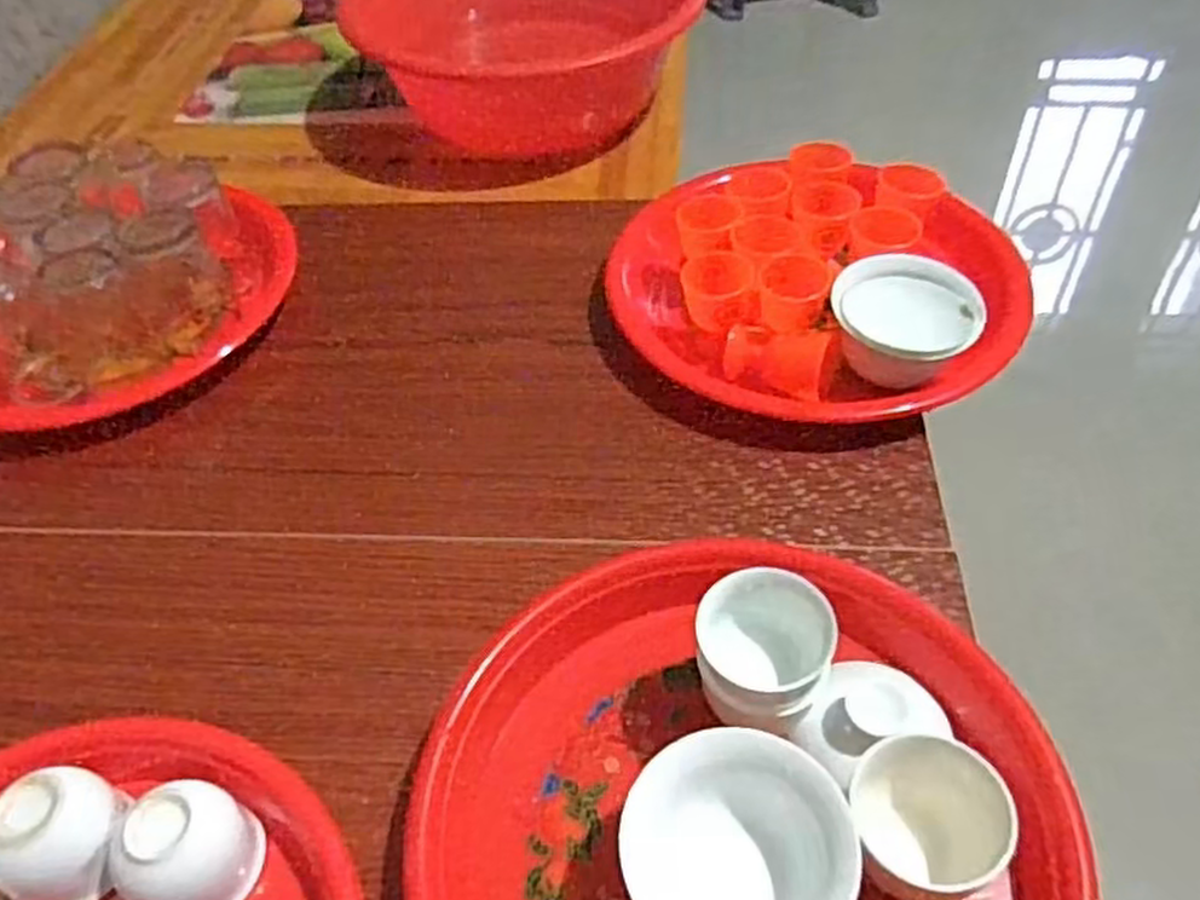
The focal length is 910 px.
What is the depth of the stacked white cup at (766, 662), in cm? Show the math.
Edges: (766, 566), (766, 731)
Actual size ≈ 7.1 cm
Apparent size = 731 - 566 = 165 px
Depth = focal length × actual size / apparent size = 910 × 7.1 / 165 = 39.2 cm
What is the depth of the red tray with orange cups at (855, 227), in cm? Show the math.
Edges: (603, 284), (1032, 284)
Actual size ≈ 27.3 cm
Apparent size = 1032 - 603 = 429 px
Depth = focal length × actual size / apparent size = 910 × 27.3 / 429 = 57.9 cm
